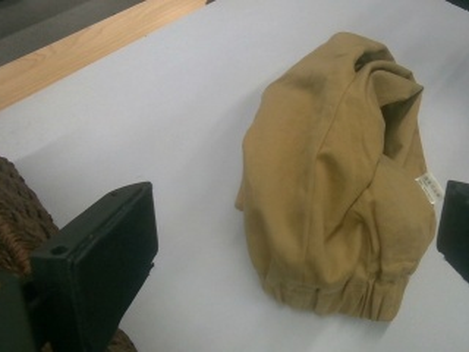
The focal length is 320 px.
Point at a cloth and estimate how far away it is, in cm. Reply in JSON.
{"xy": [340, 222], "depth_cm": 20.5}
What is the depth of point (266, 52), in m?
0.41
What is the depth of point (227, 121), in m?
0.35
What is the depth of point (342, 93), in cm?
21.1
